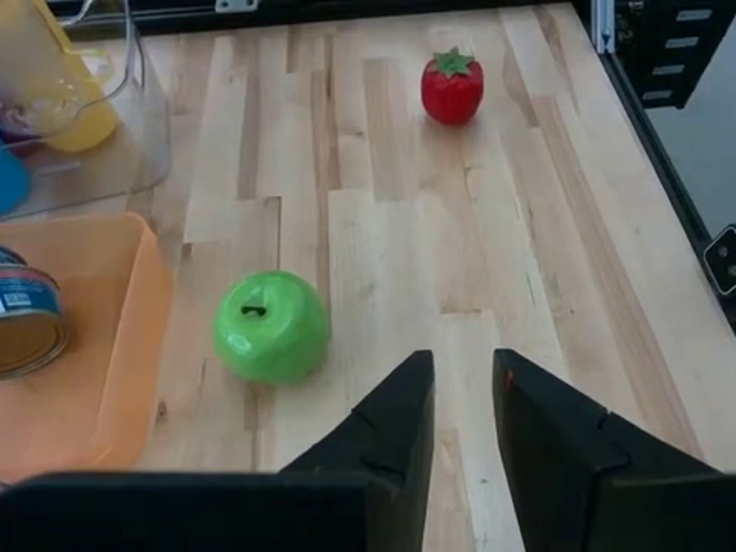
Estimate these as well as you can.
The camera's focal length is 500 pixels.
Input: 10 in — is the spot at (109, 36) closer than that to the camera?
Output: No.
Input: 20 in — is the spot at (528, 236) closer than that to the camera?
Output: Yes.
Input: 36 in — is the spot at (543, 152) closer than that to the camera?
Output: Yes.
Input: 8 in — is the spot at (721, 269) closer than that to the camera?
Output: No.
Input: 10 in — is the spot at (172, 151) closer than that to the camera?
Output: No.
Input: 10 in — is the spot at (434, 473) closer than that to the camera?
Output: No.
